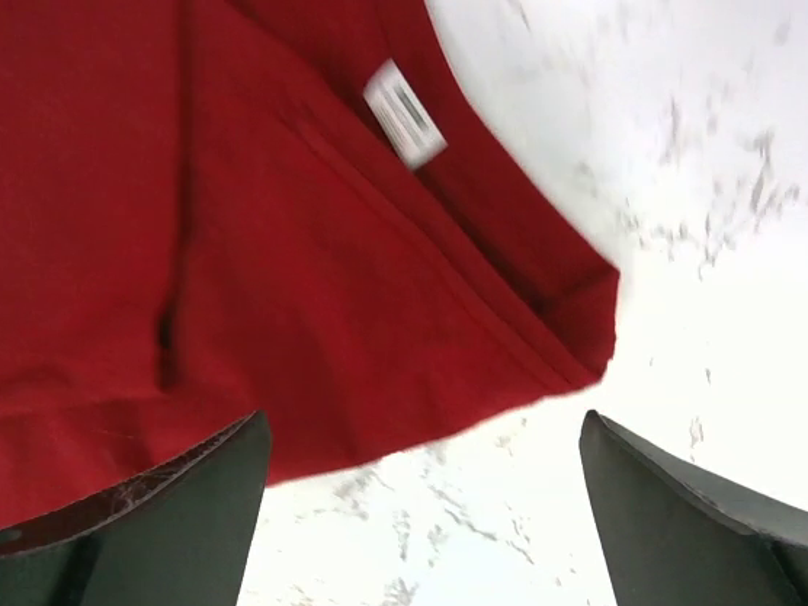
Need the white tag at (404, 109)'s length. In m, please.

Roughly 0.030 m at its longest.

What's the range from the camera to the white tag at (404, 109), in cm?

Its depth is about 17.9 cm.

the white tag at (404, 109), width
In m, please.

Something like 0.014 m.

